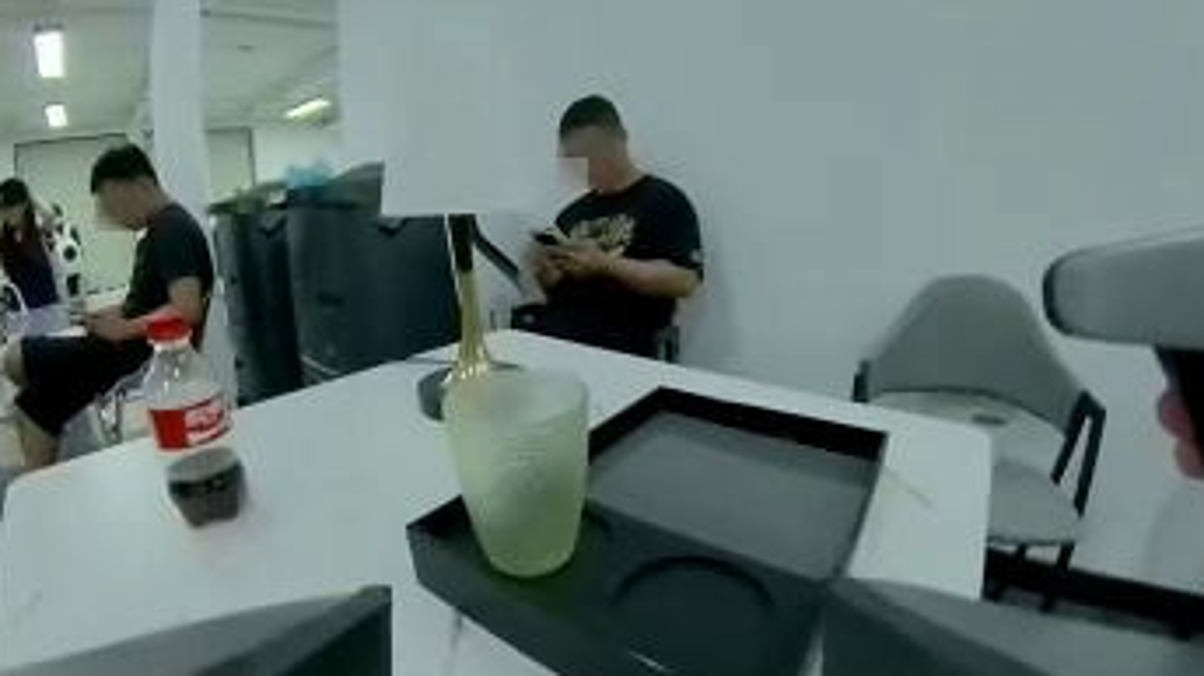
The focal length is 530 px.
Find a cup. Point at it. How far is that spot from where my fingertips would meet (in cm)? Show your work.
Where the fingertips would meet: pixel (642, 572), depth ≈ 11.0 cm
Cup: pixel (519, 446), depth ≈ 25.3 cm
Ahead = object depth - fingertip depth = 25.3 - 11.0 = 14.3 cm
Right of the fingertips ≈ -5.0 cm
Down from the fingertips ≈ 0.4 cm
Straight-line distance = √(ahead² + right² + down²) = √(14.3² + (-5.0)² + 0.4²) = 15.2 cm
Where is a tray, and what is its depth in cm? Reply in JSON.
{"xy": [722, 523], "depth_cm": 34.8}
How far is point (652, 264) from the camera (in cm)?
137.7
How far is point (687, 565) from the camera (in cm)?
29.5
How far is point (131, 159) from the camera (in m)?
1.284
